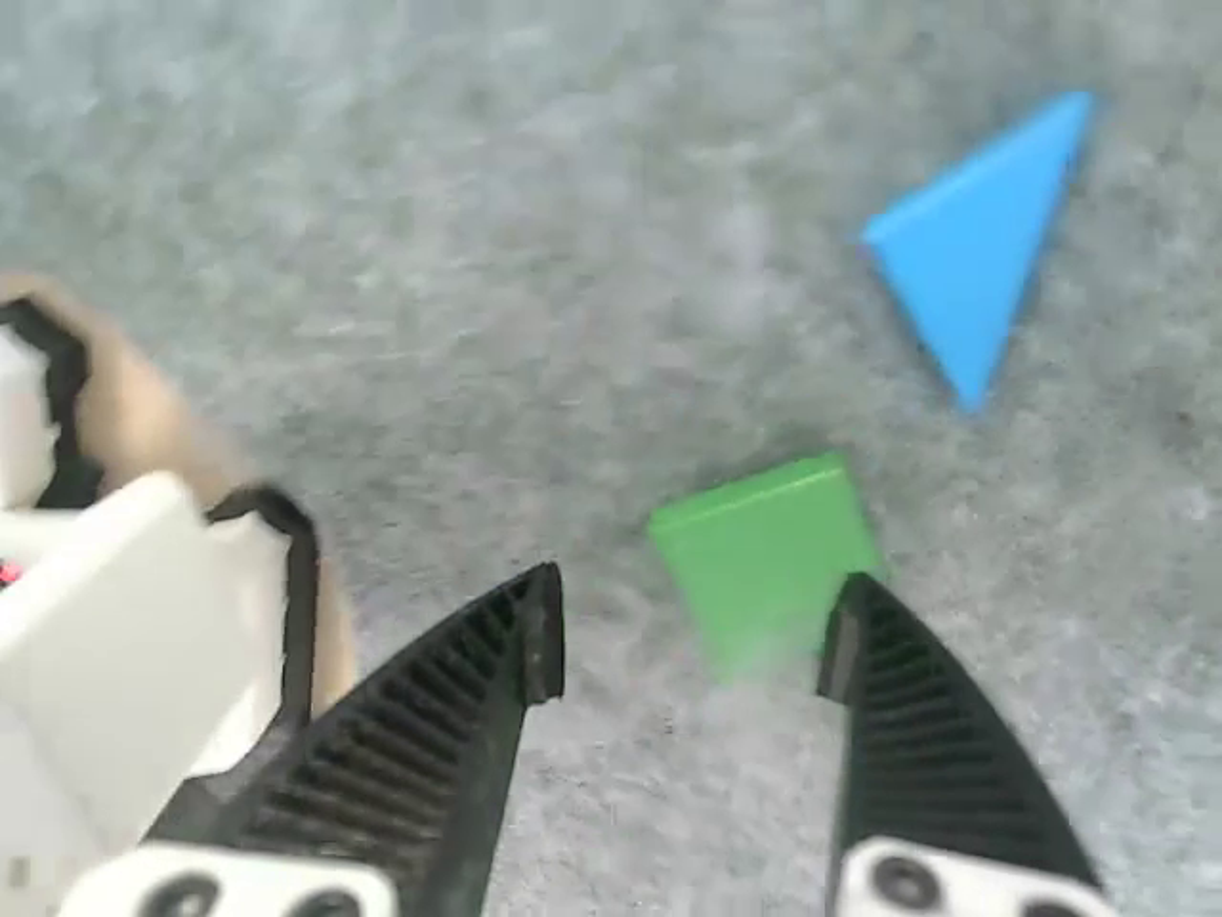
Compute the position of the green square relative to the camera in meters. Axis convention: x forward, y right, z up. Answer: (0.155, 0.029, -0.018)
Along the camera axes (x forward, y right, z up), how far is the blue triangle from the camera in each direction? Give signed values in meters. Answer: (0.129, 0.053, 0.030)
